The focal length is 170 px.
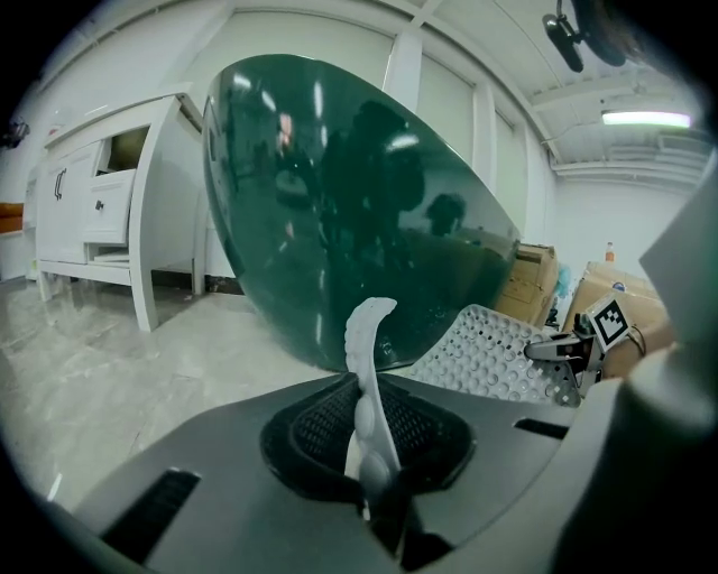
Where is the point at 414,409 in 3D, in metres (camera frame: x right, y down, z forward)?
(0.026, 0.060, 0.069)

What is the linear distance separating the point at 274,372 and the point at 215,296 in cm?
63.6

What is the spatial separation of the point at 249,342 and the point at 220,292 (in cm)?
51.4

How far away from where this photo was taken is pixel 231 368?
346 mm

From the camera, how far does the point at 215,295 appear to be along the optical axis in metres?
0.717

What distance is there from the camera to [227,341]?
0.438 metres

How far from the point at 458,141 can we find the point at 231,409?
6.691 ft

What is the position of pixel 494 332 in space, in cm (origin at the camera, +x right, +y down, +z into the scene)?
(29.9, 10.1, 31.3)

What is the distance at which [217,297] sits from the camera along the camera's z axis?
704mm

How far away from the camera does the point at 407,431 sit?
0.072 metres

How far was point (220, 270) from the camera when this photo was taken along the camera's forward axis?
72.6 centimetres

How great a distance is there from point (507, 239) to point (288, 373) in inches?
30.89

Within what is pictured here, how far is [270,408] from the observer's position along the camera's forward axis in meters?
0.064

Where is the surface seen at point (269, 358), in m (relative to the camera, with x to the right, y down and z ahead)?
(-0.255, 0.203, 0.427)

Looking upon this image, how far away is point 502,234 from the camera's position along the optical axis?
42.3 centimetres

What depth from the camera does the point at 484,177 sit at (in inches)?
47.19

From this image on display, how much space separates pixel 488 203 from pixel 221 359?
31.94 inches
